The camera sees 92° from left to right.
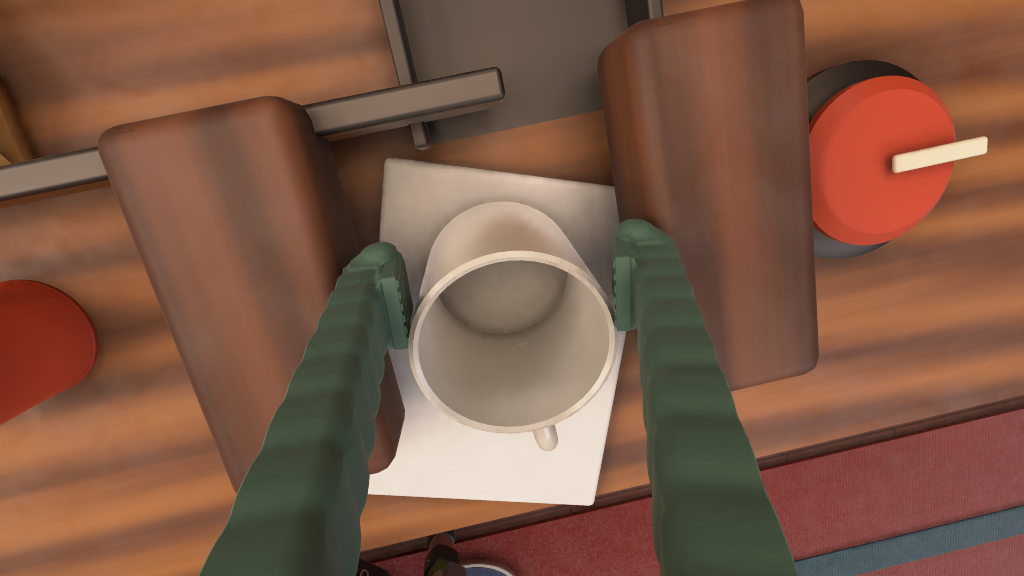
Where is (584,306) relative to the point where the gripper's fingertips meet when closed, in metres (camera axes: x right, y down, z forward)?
(0.039, 0.016, 0.021)

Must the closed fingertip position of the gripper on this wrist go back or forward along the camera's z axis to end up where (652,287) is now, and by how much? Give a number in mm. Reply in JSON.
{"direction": "back", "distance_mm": 69}

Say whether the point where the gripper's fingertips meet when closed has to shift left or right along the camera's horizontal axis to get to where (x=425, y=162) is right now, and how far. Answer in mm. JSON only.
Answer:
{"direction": "left", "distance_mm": 48}

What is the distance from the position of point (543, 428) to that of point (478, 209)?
117 mm

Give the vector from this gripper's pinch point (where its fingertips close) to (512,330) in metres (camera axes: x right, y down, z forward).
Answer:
(0.002, 0.032, 0.070)

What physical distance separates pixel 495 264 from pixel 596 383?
0.10m

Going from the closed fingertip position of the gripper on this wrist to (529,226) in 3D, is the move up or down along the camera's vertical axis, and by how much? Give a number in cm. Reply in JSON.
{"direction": "up", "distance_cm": 2.2}

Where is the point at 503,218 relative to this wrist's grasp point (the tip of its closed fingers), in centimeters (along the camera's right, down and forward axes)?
(-0.3, -2.7, 0.5)

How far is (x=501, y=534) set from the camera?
127.9cm

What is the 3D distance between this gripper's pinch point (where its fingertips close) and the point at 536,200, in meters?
0.07

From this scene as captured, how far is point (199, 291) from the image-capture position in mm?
210

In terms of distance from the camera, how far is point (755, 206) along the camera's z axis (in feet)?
0.73

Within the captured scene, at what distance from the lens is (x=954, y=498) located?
4.544 ft

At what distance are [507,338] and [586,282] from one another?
4.27 inches

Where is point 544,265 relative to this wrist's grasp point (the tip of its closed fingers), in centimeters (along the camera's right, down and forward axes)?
(2.0, -0.7, 5.4)

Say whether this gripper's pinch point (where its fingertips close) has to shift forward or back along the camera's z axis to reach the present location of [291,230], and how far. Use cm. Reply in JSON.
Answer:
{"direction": "back", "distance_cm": 2.6}

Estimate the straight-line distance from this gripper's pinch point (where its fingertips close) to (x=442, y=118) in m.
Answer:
0.09

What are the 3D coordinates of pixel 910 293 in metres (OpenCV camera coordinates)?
(0.276, 0.004, 0.342)

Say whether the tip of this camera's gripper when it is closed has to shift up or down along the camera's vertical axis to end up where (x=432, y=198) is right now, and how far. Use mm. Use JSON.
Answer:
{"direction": "up", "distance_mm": 45}

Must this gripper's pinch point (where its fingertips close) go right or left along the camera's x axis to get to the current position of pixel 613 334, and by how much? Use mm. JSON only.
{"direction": "right", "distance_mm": 45}
